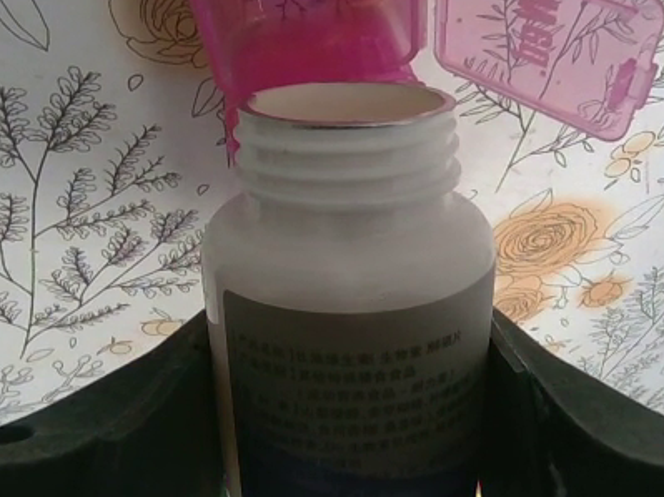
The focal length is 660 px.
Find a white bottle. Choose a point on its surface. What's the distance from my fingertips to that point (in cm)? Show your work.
Where the fingertips would meet: at (354, 309), depth ≈ 14.9 cm
White bottle: at (350, 263), depth ≈ 9.2 cm
Forward = object depth - fingertip depth = 9.2 - 14.9 = -5.7 cm
Right of the fingertips ≈ 0.0 cm
Down from the fingertips ≈ -1.4 cm
Distance = sqrt(forward^2 + right^2 + down^2) = sqrt((-5.7)^2 + 0.0^2 + (-1.4)^2) = 5.9 cm
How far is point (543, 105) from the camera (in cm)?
11.2
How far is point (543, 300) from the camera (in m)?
0.253
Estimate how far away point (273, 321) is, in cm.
9.5
